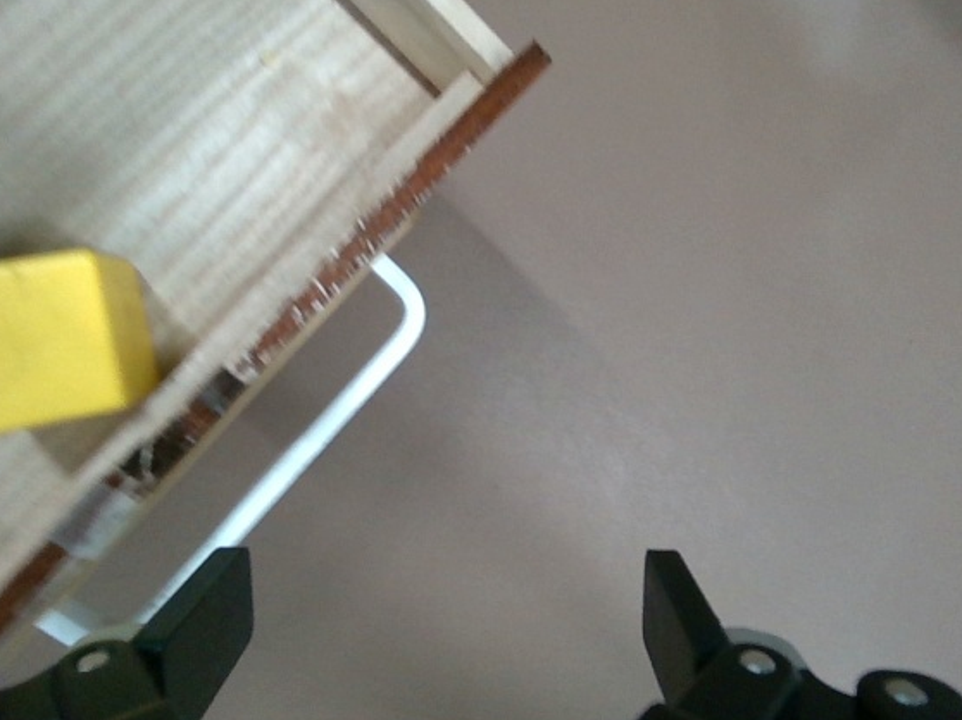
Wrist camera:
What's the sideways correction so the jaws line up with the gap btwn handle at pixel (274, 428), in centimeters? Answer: To be in line with the gap btwn handle at pixel (274, 428), the fingertips should slide 11.1cm to the left.
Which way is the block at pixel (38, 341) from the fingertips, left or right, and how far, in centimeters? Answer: The lateral offset of the block at pixel (38, 341) from the gripper fingertips is 12.3cm to the left.
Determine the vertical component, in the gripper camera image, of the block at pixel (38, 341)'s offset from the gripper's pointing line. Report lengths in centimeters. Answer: Aligning the fingers with the block at pixel (38, 341), as seen in the wrist camera, takes a vertical move of 5.7cm up.
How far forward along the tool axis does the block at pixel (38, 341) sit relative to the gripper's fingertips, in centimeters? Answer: The remaining forward travel before the fingers are even with the block at pixel (38, 341) is 3.7cm.
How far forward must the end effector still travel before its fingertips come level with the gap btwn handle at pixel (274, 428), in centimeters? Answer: To be level with the gap btwn handle at pixel (274, 428), the gripper must still advance 21.0cm.
